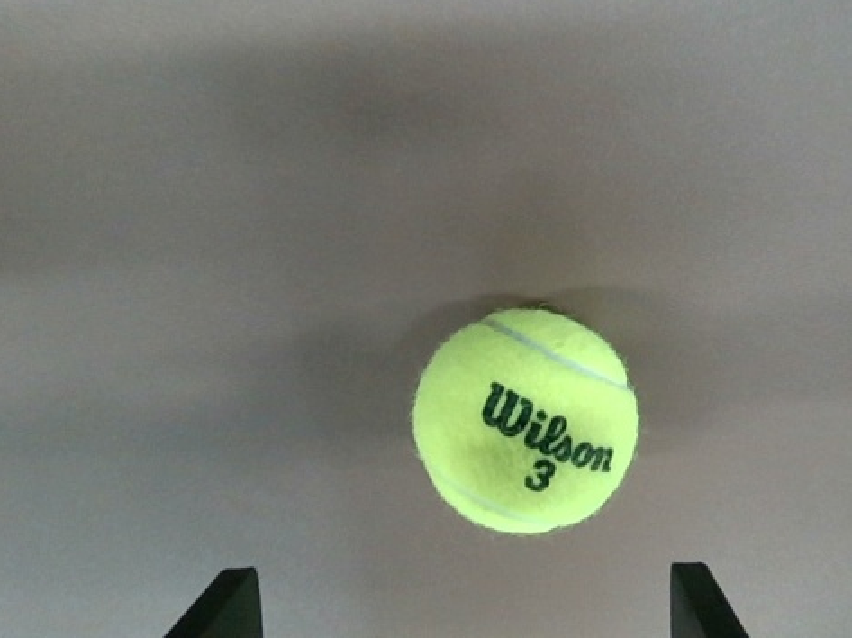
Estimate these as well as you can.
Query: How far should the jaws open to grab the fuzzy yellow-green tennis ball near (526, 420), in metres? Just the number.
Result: 0.066
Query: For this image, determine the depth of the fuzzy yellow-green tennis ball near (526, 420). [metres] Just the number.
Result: 0.191
